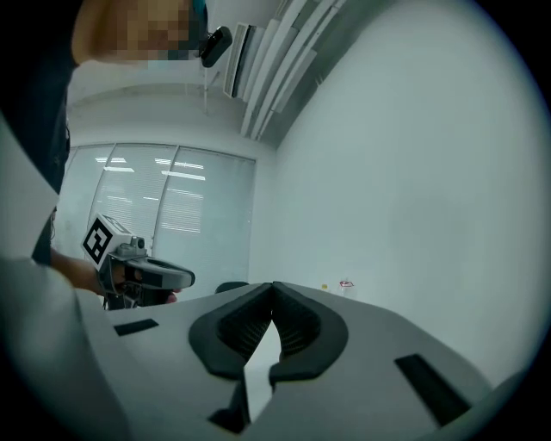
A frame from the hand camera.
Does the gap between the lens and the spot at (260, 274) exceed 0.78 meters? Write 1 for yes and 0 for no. 1
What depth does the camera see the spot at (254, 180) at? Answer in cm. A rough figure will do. 172 centimeters.
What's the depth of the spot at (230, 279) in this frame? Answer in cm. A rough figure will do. 137 centimeters.
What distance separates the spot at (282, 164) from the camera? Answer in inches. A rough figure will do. 62 inches.
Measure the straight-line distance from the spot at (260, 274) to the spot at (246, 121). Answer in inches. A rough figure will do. 80 inches.
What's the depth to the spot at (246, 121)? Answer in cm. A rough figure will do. 152 centimeters.
